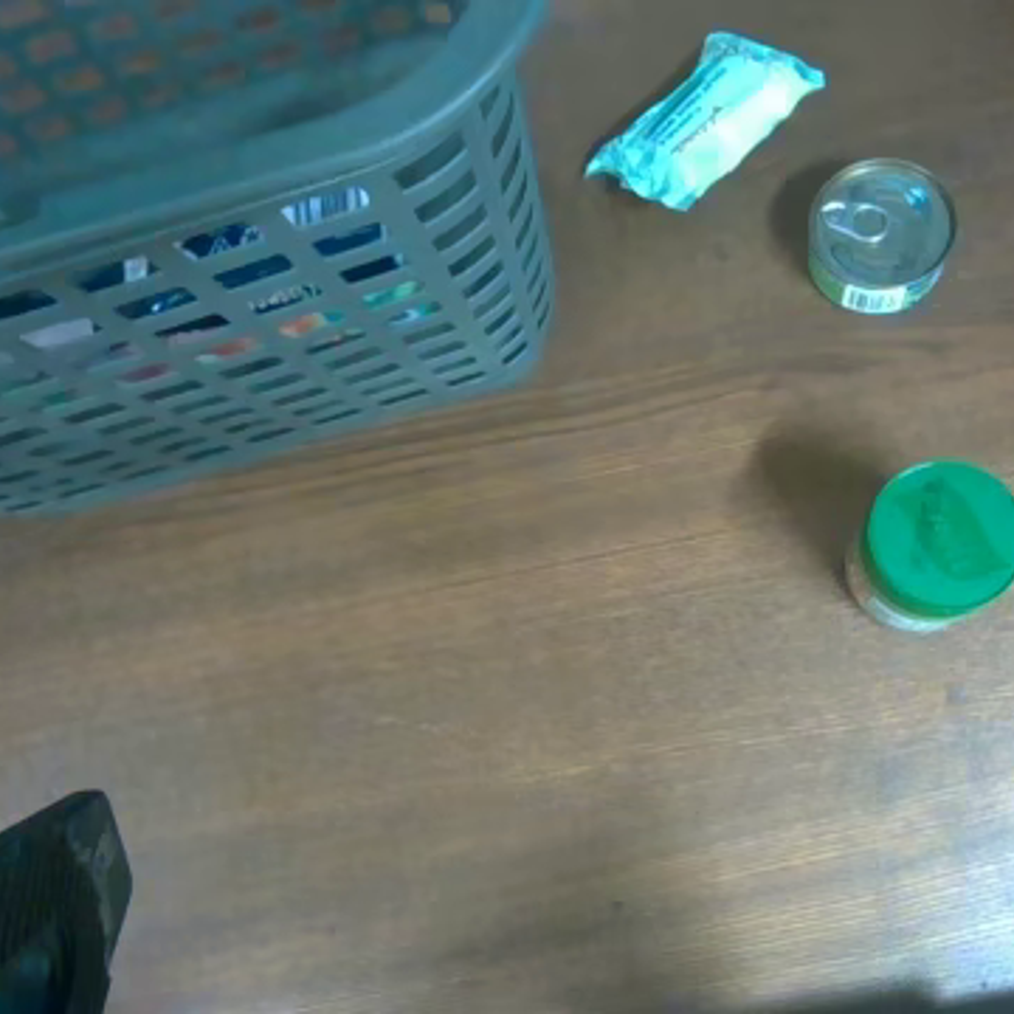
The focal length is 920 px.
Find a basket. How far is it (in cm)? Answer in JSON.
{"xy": [128, 240], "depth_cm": 24.7}
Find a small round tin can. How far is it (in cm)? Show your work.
Position in the image: (883, 212)
Edges: (881, 159), (881, 314)
Apparent span = 314 − 159 = 155 px
Physical span ≈ 8.2 cm
Depth = focal length × physical span / apparent span = 920 × 8.2 / 155 = 48.7 cm
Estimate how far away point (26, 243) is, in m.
0.242
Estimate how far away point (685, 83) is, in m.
0.524
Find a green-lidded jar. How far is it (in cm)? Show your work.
Position in the image: (939, 547)
Edges: (881, 494), (989, 601)
Apparent span = √((989 − 881)² + (601 − 494)²) = 152 px
Physical span ≈ 6.2 cm
Depth = focal length × physical span / apparent span = 920 × 6.2 / 152 = 37.5 cm
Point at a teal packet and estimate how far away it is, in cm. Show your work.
Position in the image: (702, 128)
Edges: (636, 189), (774, 52)
Apparent span = √((774 − 636)² + (189 − 52)²) = 194 px
Physical span ≈ 11.2 cm
Depth = focal length × physical span / apparent span = 920 × 11.2 / 194 = 53.1 cm
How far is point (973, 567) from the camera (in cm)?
38.0
